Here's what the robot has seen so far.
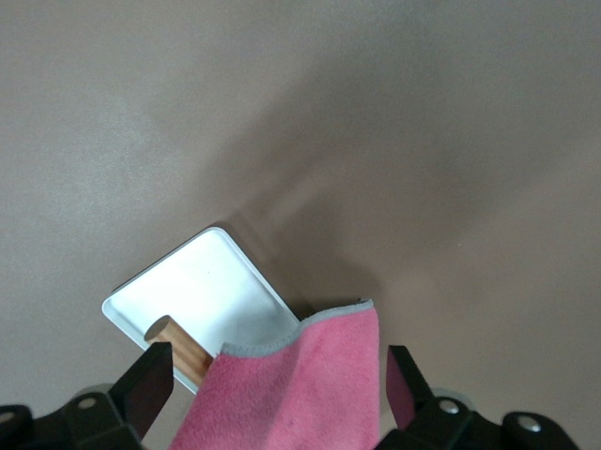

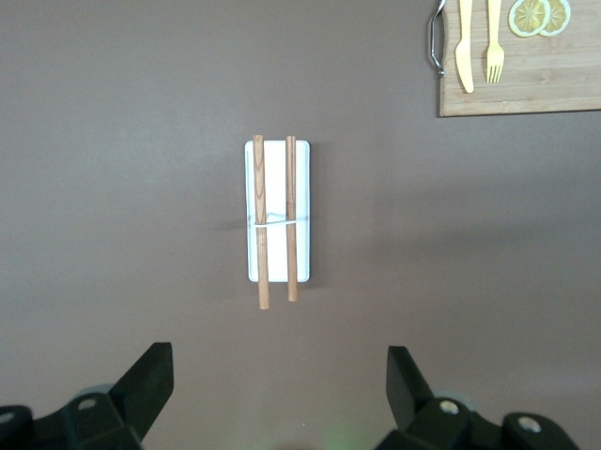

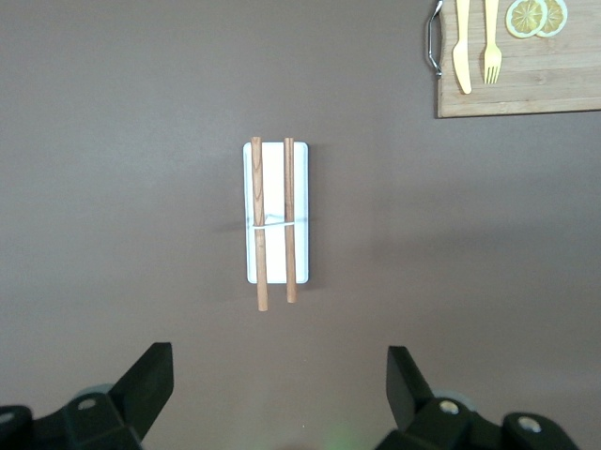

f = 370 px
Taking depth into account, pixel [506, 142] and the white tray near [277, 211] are 39.9 centimeters apart.
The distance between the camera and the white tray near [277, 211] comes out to 60.0 centimeters.
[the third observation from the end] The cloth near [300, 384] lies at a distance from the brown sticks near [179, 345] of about 8.1 centimeters.
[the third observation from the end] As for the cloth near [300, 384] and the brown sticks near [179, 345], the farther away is the cloth.
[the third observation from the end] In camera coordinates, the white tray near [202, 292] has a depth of 27.0 centimeters.
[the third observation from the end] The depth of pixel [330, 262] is 28.3 centimeters.
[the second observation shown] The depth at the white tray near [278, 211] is 60.0 centimeters.
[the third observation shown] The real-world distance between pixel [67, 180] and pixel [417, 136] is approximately 59.5 centimeters.
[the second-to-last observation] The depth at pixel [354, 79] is 58.6 centimeters.
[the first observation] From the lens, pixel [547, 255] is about 31.6 centimeters away.
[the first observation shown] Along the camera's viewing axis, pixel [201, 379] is 17.3 centimeters out.
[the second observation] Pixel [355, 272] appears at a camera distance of 64.1 centimeters.
